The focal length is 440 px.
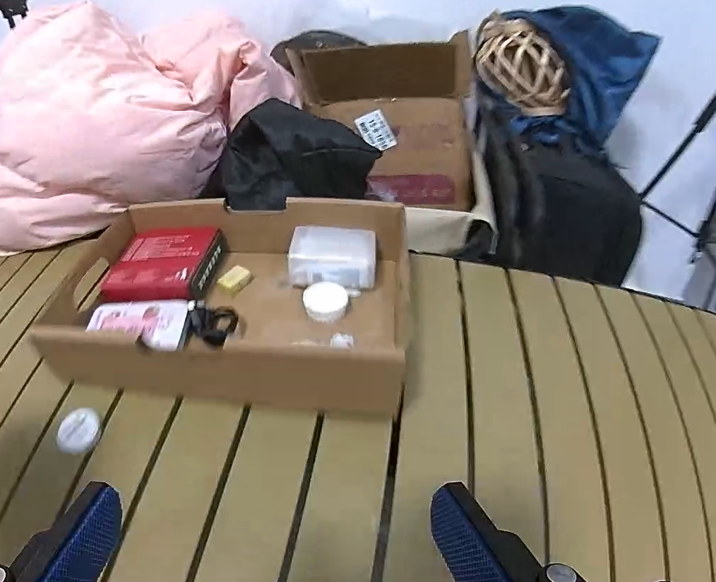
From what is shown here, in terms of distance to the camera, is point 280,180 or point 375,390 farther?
point 280,180

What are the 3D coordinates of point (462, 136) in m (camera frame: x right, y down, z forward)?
(0.150, -0.217, 0.570)

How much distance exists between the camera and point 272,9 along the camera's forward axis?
732 millimetres

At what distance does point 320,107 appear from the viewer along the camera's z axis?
1.895ft

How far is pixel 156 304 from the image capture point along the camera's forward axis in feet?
1.202

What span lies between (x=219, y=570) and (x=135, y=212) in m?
0.380

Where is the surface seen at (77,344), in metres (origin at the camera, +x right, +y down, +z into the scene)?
(-0.212, 0.035, 0.280)

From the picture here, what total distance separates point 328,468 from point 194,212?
300 millimetres

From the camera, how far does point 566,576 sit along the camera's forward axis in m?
0.066

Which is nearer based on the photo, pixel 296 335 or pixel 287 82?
pixel 296 335

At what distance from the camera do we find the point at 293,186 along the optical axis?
0.484 metres

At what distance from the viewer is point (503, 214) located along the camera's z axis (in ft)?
1.510

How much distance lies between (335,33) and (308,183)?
36.4cm

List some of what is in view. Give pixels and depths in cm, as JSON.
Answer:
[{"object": "white disc", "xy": [79, 429], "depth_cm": 27.6}, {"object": "cardboard tray", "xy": [212, 374], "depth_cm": 29.0}]

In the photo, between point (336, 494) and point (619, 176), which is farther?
point (619, 176)

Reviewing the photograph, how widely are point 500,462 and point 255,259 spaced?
31.3 cm

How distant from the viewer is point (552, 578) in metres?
0.066

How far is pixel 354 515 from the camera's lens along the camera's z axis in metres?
0.251
